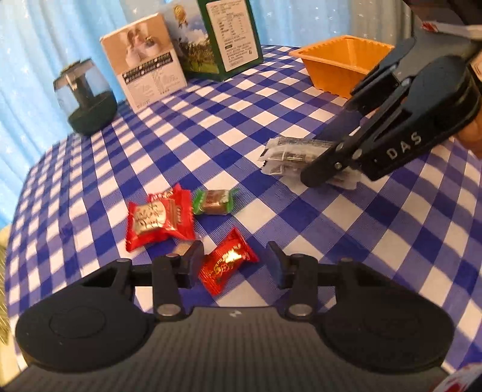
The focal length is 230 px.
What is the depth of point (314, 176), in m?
0.163
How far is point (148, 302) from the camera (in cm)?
15.8
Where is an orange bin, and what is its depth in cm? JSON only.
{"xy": [337, 63], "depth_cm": 24.1}
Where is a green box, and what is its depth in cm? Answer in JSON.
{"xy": [214, 38], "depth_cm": 35.3}
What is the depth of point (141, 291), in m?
0.165
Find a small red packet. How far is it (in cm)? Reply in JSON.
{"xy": [233, 251], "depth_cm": 15.9}
